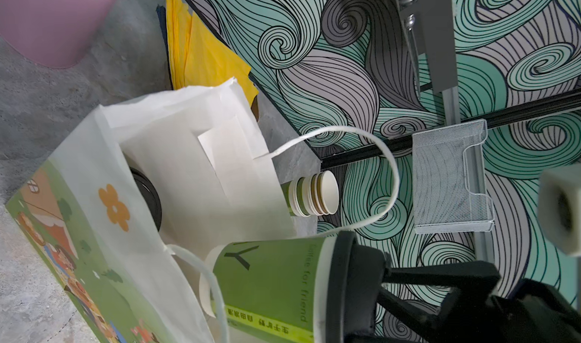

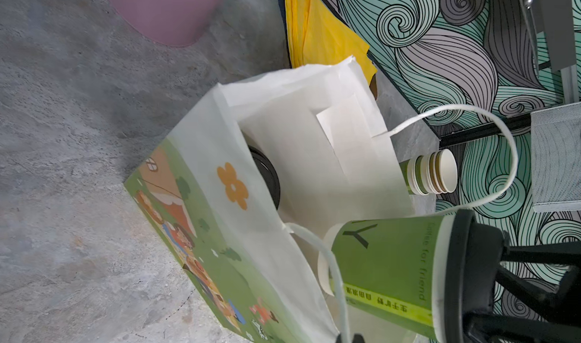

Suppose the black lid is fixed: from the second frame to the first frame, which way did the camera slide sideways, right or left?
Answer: Right
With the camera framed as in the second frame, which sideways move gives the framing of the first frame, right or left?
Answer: Right
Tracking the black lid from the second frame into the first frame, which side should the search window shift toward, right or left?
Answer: Left
